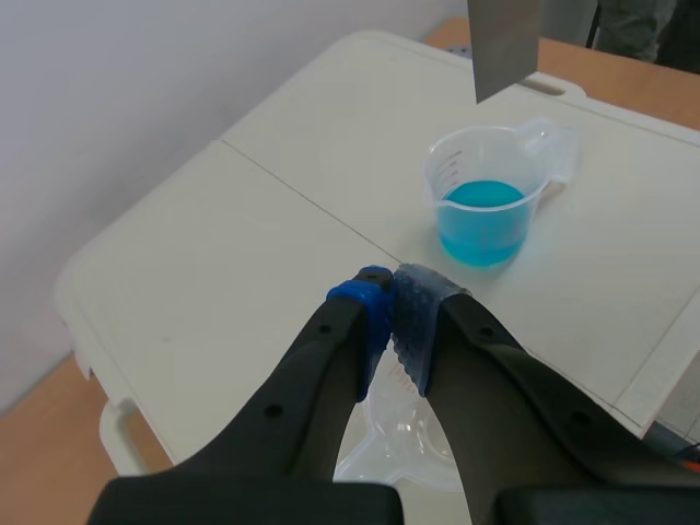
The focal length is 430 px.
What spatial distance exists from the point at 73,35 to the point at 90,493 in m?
0.595

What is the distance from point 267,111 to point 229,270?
0.242 meters

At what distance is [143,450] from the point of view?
0.360 m

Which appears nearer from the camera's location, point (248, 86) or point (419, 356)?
point (419, 356)

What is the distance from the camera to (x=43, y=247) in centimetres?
60.6

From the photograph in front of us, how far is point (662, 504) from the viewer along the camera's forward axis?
0.135ft

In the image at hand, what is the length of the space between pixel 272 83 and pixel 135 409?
0.588 metres

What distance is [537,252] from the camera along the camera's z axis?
1.198 feet

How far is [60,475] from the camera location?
1.988ft

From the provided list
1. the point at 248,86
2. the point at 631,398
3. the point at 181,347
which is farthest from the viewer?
the point at 248,86

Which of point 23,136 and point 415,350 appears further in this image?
point 23,136

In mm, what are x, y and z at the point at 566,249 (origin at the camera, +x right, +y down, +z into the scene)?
(179, -17, 360)

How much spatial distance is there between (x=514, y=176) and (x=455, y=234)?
0.268ft

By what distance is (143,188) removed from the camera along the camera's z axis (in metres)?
0.671

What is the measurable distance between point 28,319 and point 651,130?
83.2 cm

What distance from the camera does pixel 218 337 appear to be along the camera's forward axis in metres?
0.394

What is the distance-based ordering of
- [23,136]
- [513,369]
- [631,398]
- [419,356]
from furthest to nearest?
[23,136] > [631,398] > [419,356] > [513,369]

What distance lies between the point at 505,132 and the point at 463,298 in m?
0.290

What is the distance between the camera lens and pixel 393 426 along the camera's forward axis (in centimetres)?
27.3

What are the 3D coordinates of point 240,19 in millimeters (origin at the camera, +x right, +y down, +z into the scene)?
(-174, -385, 653)

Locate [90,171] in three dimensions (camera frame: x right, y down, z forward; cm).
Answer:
(-37.2, -14.1, 60.2)

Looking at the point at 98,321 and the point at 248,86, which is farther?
the point at 248,86

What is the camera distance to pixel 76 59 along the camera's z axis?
0.529 m
